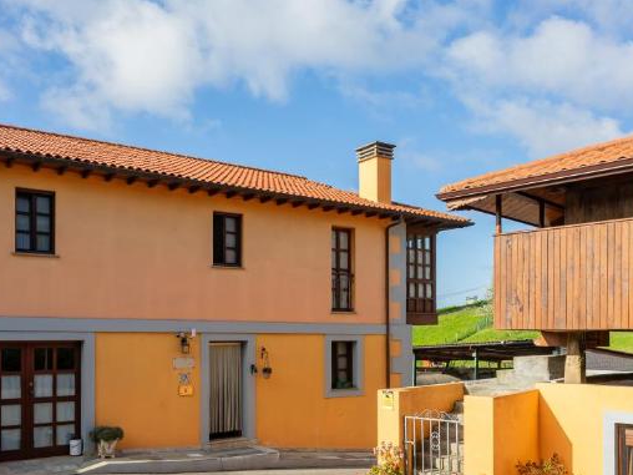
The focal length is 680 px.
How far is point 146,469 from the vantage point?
13.0 m

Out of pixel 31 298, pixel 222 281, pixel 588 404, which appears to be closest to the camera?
pixel 588 404

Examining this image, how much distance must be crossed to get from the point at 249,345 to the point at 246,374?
68cm

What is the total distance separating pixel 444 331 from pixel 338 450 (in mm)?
33972

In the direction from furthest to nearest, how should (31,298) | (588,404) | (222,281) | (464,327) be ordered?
(464,327) > (222,281) > (31,298) > (588,404)

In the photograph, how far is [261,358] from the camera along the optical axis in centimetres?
1623

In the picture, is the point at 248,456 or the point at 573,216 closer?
the point at 573,216

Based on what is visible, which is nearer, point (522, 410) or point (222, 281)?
point (522, 410)

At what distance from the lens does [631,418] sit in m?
9.83

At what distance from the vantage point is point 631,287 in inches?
401

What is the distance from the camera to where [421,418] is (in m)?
10.7

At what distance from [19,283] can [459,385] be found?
8855 millimetres

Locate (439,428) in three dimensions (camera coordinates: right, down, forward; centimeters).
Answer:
(205, 320, 1122)

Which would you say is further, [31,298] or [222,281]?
[222,281]

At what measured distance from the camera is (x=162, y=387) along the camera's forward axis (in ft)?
48.1

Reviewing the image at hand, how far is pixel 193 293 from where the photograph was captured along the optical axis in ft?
50.5

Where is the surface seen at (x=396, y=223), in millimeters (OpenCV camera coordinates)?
(2232, -356, 18942)

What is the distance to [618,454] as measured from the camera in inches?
394

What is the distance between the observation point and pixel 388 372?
725 inches

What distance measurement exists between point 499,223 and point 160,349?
769 centimetres

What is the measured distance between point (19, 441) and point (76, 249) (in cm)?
397

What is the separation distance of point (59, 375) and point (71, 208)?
344 centimetres

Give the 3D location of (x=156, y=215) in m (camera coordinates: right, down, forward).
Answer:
(-3.57, -0.48, 15.07)
